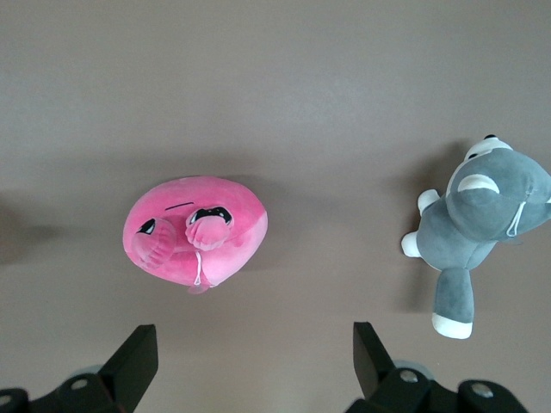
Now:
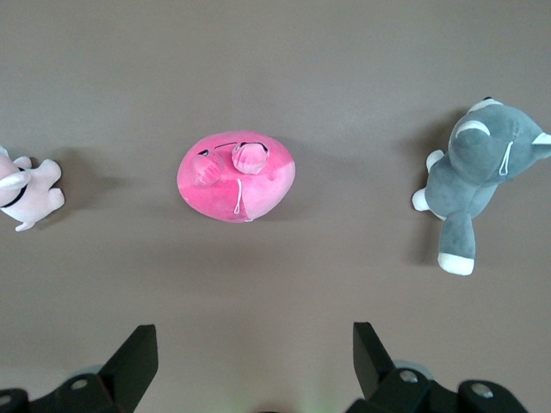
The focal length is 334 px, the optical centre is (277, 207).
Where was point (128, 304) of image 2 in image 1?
[78, 367]
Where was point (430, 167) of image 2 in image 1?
[422, 209]
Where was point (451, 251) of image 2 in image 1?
[448, 315]
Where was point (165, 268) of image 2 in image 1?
[120, 326]
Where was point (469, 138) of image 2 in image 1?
[476, 198]
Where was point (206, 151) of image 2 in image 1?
[152, 223]
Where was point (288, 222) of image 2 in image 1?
[261, 271]
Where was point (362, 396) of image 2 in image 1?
on the gripper
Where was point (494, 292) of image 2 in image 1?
[487, 336]
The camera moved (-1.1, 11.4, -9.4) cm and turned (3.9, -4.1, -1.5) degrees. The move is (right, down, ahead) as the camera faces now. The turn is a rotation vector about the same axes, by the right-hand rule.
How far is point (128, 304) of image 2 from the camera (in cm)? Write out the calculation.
Same point in image 1: (78, 367)
Lens distortion: small
With the camera's turn undone = (78, 367) rotated by (-3.9, 4.1, 1.5) degrees = (99, 384)
Parallax in y = 384 - 304 = 80 px
Pixels from centre = 384 - 207 = 177 px
Depth = (focal length × move down - pixels from centre × move ahead) / parallax = (334 × 11.4 - 177 × (-9.4)) / 80 = (3807.6 - (-1663.8)) / 80 = 5471.4 / 80 = 68.4 cm
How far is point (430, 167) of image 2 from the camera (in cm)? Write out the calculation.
Same point in image 1: (422, 209)
Lens distortion: small
With the camera's turn undone = (422, 209) rotated by (-3.9, 4.1, 1.5) degrees = (451, 237)
Parallax in y = 237 - 167 = 70 px
Pixels from centre = 237 - 207 = 30 px
Depth = (focal length × move down - pixels from centre × move ahead) / parallax = (334 × 11.4 - 30 × (-9.4)) / 70 = (3807.6 - (-282)) / 70 = 4089.6 / 70 = 58.4 cm
